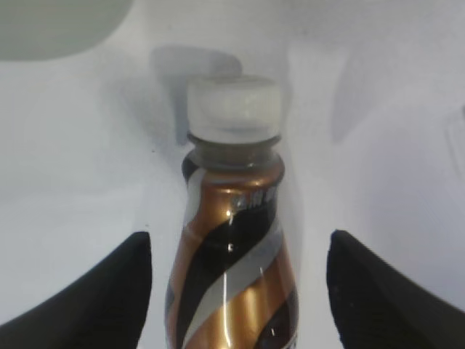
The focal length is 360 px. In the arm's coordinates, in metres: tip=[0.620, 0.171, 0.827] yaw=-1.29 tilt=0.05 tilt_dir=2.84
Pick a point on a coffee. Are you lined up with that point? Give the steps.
Coffee: pixel (232, 275)
Going straight down, the gripper lands at: (239, 257)
Error right in the picture ≈ -0.003 m
Error up in the picture ≈ -0.005 m
Picture right, in the arm's axes = (cos(yaw), sin(yaw)) = (cos(-1.29), sin(-1.29)) = (0.277, -0.961)
Picture up, in the arm's axes = (-sin(yaw), cos(yaw)) = (0.961, 0.277)
Move = error right × picture right + error up × picture up = -0.003 × (0.277, -0.961) + (-0.005) × (0.961, 0.277) = (-0.006, 0.001) m
New position = tip + move = (0.620, 0.171) + (-0.006, 0.001) = (0.614, 0.172) m
Length of the move = √((-0.006)² + 0.001²) = 0.006 m
Lined up (within 0.02 m)? 0.006 < 0.02, so yes
